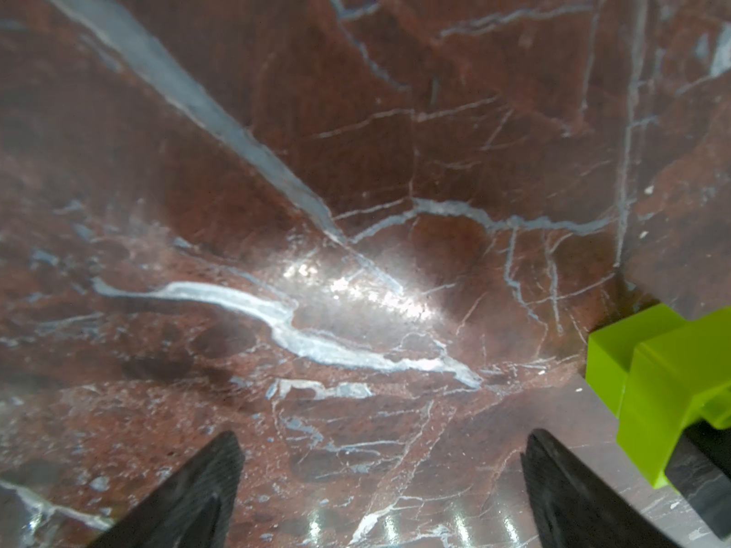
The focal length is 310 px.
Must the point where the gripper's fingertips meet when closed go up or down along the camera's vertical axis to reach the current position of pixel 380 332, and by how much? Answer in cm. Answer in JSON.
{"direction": "up", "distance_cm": 3.3}

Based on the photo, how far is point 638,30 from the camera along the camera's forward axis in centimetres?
6.5

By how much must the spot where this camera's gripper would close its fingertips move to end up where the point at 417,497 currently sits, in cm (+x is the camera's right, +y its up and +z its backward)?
(2.3, -6.5, -7.4)

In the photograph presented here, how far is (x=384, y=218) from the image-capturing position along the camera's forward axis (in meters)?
0.080

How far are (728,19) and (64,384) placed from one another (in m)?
0.190

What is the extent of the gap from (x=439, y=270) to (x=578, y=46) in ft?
0.192

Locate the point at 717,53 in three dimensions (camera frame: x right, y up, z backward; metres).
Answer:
(0.086, 0.051, -0.070)

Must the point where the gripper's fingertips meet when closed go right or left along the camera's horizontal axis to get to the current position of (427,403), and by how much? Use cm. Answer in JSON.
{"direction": "right", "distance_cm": 2.0}

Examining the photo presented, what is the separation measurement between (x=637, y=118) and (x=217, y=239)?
0.360 ft

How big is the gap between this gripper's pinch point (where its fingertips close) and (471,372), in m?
0.046

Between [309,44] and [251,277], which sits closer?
[309,44]

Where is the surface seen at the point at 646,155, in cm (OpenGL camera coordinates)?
(7.9, 3.1, -8.2)

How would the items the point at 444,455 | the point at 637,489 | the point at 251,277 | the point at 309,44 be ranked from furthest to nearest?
1. the point at 637,489
2. the point at 444,455
3. the point at 251,277
4. the point at 309,44

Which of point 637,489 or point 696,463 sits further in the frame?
point 637,489

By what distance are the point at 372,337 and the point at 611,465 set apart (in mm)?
212

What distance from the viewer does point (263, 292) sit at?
0.283 ft

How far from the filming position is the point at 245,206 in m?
0.074

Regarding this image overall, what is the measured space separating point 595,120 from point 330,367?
0.330 ft

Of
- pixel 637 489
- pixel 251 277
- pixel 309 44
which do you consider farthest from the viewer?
pixel 637 489

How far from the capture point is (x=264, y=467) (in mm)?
130

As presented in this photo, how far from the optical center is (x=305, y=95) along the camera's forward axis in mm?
64

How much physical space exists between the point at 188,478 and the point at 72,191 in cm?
6.5

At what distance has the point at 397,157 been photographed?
0.073m

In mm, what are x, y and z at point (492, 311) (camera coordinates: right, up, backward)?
(44, -12, -103)

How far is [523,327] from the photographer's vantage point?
0.362ft

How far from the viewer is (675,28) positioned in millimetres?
66

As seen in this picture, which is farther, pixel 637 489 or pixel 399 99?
pixel 637 489
